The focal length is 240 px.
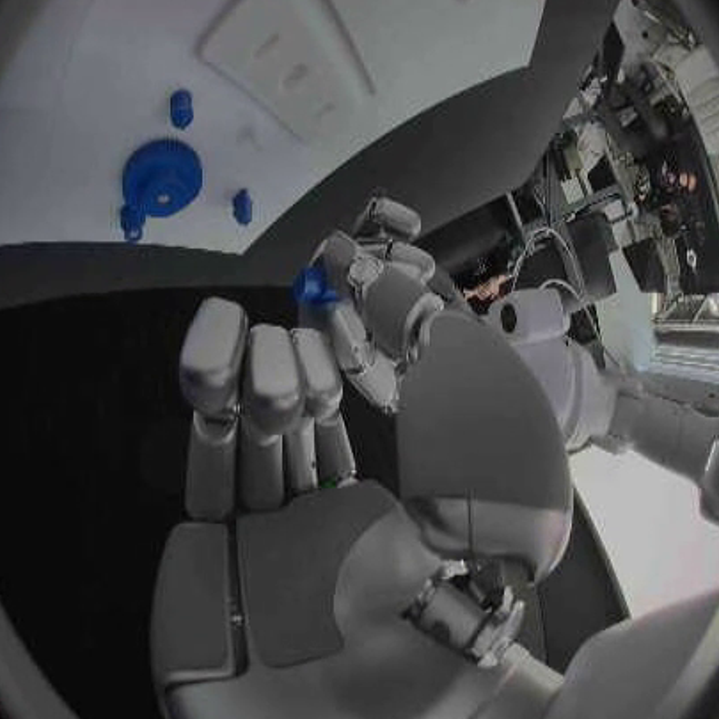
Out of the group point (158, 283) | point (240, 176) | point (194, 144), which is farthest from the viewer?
point (158, 283)

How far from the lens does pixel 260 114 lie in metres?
0.125

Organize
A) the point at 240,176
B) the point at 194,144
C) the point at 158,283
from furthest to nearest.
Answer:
the point at 158,283, the point at 240,176, the point at 194,144

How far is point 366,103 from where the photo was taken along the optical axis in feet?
0.495

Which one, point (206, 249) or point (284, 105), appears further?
point (206, 249)

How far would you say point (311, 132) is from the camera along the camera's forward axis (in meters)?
0.157

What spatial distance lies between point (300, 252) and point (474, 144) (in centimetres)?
31.7

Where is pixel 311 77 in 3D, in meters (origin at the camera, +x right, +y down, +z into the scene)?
(-0.031, -0.146, 0.110)

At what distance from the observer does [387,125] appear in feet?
0.608

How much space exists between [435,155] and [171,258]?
13.84 inches

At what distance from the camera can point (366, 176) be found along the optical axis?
0.267m

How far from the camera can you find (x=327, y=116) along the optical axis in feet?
0.485

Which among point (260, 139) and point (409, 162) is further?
point (409, 162)

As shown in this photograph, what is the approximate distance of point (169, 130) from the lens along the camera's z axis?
3.79 inches

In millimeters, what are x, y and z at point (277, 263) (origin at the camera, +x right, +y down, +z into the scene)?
(-146, -136, 399)

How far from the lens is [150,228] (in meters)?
0.156

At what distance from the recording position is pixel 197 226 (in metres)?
0.197

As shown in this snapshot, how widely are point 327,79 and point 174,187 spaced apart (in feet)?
0.399

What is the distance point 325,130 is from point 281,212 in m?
0.114

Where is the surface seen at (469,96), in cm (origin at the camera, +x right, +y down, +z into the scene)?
(11.5, -21.5, 17.2)

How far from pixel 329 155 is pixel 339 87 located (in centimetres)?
7.4

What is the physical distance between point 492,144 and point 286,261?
382 mm

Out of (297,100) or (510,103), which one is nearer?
(297,100)
